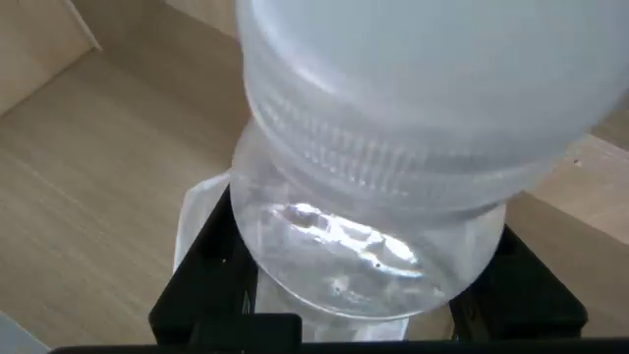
In the actual world, the spot at pixel (x=32, y=50) is how far from the spot at pixel (x=98, y=52)?
3.4 inches
Which is closer: the spot at pixel (x=98, y=52), the spot at pixel (x=96, y=194)?
the spot at pixel (x=96, y=194)
From where the camera stands, is the spot at pixel (x=25, y=187) or the spot at pixel (x=134, y=26) closer?
the spot at pixel (x=25, y=187)
I want to know how far the spot at pixel (x=547, y=256) is from the camera.
16.9 inches
From where this photo was taken, how far away is the spot at pixel (x=32, y=50)?
17.2 inches
Range to the spot at pixel (x=134, y=81)?
19.3 inches
How far is the spot at pixel (x=96, y=194) away from the spot at pixel (x=25, y=187)?
3.5 inches
